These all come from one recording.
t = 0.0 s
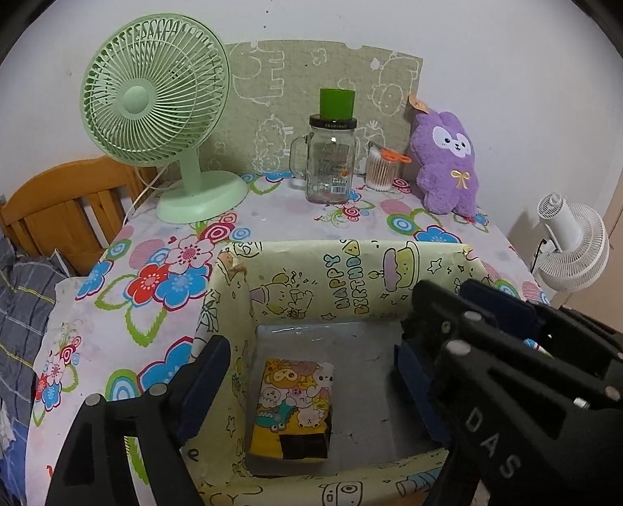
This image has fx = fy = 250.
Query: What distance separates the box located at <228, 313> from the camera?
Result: 150 millimeters.
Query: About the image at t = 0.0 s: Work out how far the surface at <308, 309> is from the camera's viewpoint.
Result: 203 millimeters.
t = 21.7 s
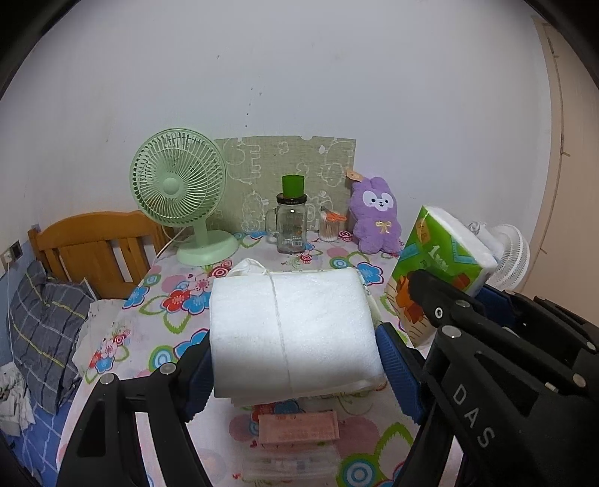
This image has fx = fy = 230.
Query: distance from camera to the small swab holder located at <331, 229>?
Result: 623 millimeters.
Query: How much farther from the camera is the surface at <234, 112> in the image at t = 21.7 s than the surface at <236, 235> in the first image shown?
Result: 166 millimeters.
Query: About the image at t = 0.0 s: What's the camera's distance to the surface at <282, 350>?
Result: 203 millimeters.
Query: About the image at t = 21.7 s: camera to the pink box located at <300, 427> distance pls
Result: 217 millimeters.
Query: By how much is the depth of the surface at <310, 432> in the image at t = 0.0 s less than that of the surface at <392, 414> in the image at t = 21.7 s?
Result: 100 millimeters.
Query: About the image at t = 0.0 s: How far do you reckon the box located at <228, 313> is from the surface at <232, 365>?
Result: 33 millimeters.
